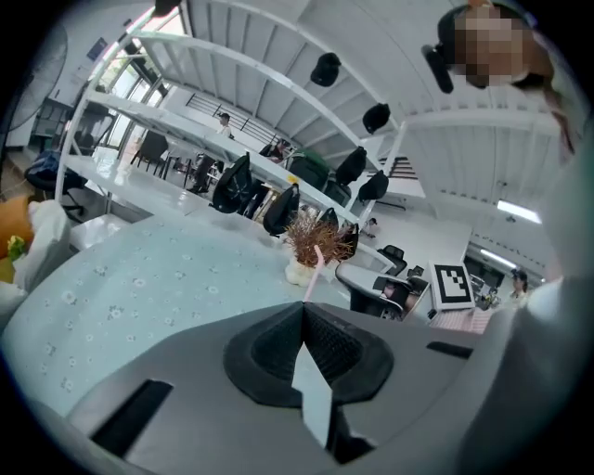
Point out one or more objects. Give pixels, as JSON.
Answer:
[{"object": "straw", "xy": [316, 272]}]

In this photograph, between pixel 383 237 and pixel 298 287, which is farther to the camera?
pixel 383 237

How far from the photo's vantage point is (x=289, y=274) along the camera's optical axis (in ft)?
1.53

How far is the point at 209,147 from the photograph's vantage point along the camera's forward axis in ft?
2.76

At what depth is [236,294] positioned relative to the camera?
0.941 ft

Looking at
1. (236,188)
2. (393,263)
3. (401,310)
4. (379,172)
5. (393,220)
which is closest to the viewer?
(401,310)

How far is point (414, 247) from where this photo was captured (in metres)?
3.28

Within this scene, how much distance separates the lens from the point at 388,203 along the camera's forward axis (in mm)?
4115

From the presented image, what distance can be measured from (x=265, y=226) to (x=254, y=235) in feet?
0.57

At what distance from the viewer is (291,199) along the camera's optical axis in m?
0.65

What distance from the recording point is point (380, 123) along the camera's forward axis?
0.67 meters

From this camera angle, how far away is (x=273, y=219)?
63.1 cm

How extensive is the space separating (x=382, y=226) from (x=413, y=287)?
4887 mm

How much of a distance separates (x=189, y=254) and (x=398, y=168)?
5006mm

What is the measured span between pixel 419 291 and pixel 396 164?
16.347ft

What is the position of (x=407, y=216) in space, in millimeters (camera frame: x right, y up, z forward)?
(3375, 606, 3675)

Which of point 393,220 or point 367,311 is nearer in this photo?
point 367,311

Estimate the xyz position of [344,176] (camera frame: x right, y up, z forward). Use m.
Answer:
(0.258, 0.333, 0.729)
